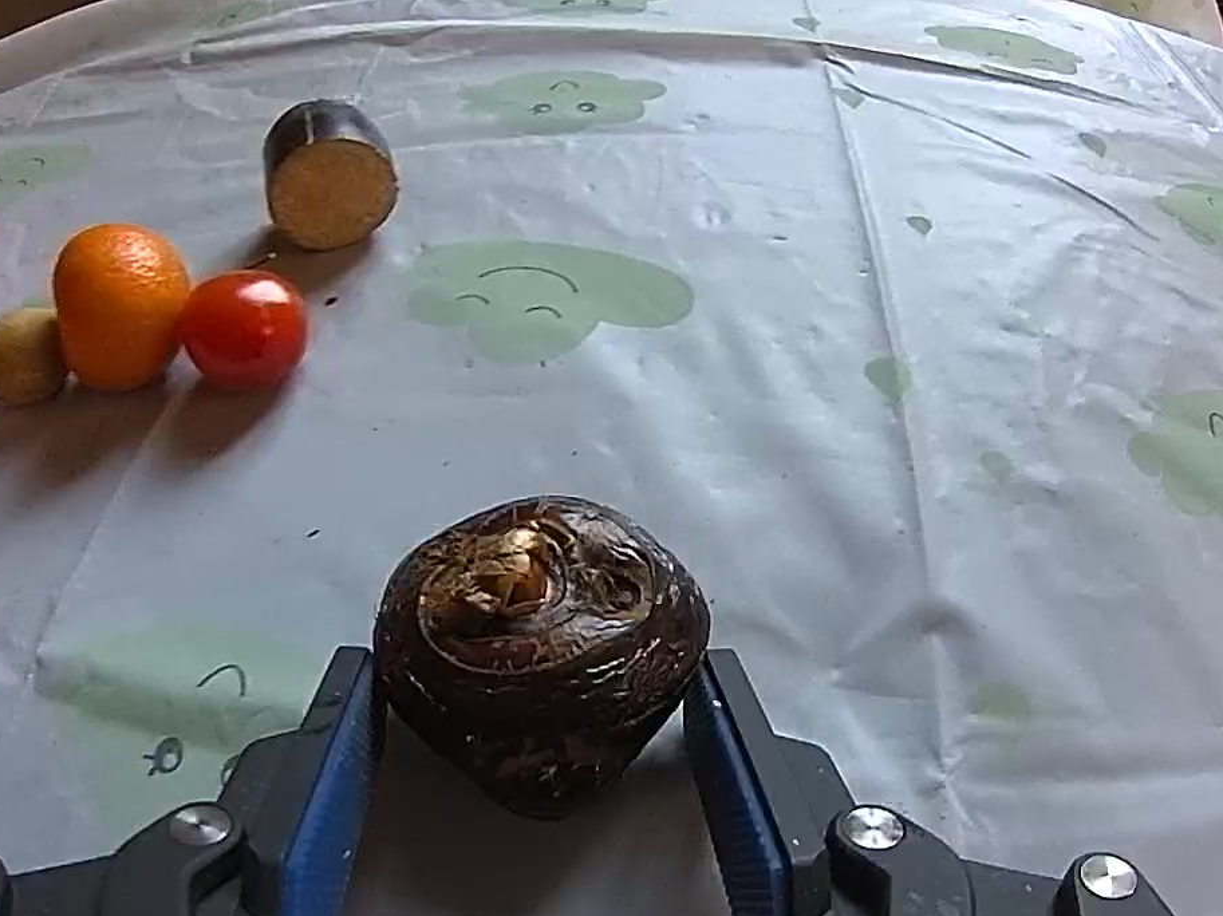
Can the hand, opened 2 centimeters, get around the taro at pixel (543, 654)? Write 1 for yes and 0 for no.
0

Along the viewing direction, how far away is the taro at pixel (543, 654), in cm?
10.5 centimeters.

